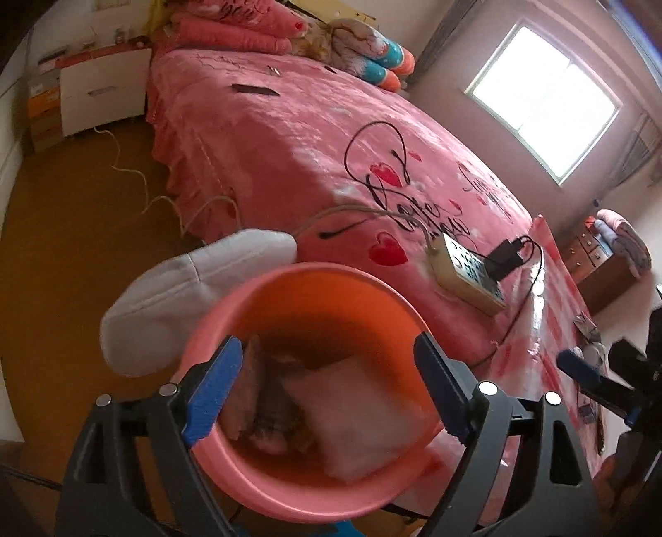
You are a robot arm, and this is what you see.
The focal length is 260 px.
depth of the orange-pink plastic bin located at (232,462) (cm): 10.4
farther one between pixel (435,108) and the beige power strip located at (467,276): pixel (435,108)
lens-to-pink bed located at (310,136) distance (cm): 44.3
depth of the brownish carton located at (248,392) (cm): 24.0
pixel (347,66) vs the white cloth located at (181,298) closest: white cloth located at (181,298)
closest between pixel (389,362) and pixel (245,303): pixel (245,303)
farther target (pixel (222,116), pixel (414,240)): pixel (222,116)
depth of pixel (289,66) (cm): 86.5
